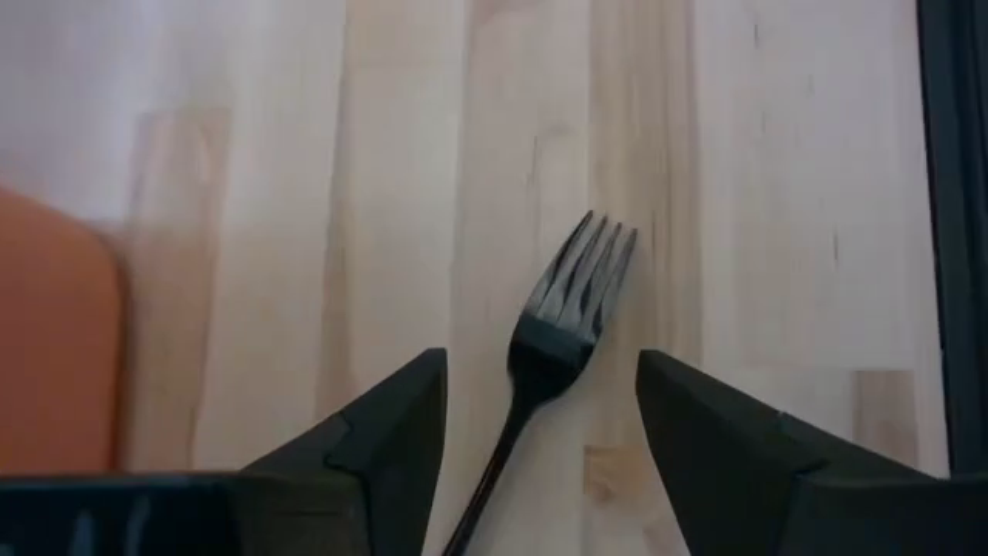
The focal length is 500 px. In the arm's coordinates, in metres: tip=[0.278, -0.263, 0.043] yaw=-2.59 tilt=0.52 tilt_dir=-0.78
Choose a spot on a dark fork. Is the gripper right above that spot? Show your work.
Dark fork: at (567, 309)
Going straight down, the gripper lands at: (551, 367)
Gap right in the picture ≈ 0.005 m
Gap up in the picture ≈ 0.018 m
Picture right, in the arm's axes = (cos(yaw), sin(yaw)) = (cos(-2.59), sin(-2.59)) = (-0.852, -0.524)
Picture up, in the arm's axes = (-sin(yaw), cos(yaw)) = (0.524, -0.852)
Move = gap right × picture right + gap up × picture up = 0.005 × (-0.852, -0.524) + 0.018 × (0.524, -0.852) = (0.005, -0.018) m
Goal = tip + move = (0.278, -0.263) + (0.005, -0.018) = (0.283, -0.281) m
Distance to move = √(0.005² + (-0.018)²) = 0.019 m
Lined up (within 0.02 m)? 0.019 < 0.02, so yes
